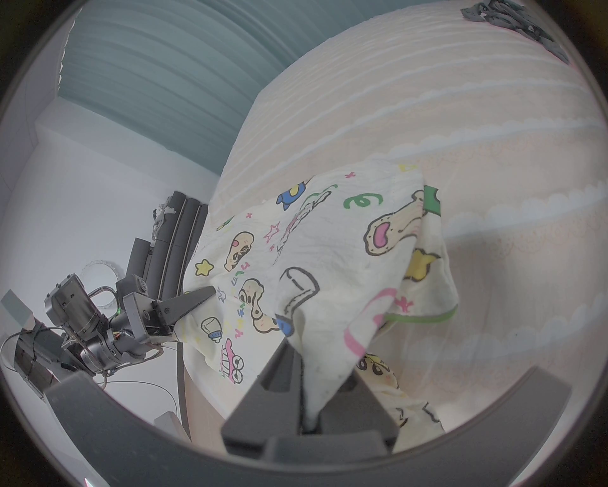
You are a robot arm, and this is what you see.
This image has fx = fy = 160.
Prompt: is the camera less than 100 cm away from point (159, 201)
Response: No

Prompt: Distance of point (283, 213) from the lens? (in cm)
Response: 19.3 cm

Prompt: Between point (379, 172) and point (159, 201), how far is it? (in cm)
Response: 233.9 cm

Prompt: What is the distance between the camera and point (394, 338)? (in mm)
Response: 88 mm

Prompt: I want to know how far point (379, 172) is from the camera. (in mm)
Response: 114 mm

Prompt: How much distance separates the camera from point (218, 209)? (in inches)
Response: 16.2 in

